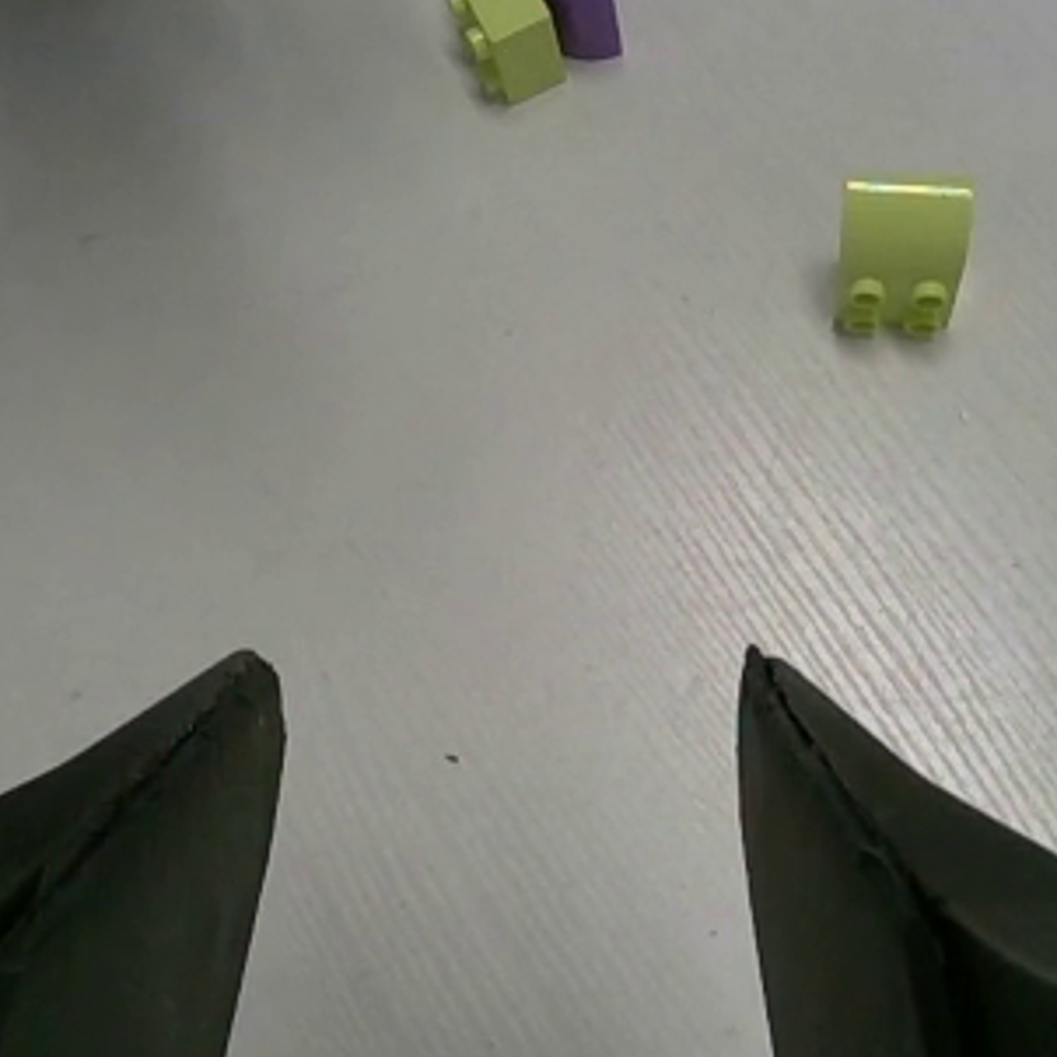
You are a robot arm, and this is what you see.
**Question:** teleop here, will one of the lime bricks fit between the pads at 2 inches open?
**Answer:** yes

**Question:** Distance of the lime bricks from the lens? Answer in inches. No need to be exact.
**Answer:** 14

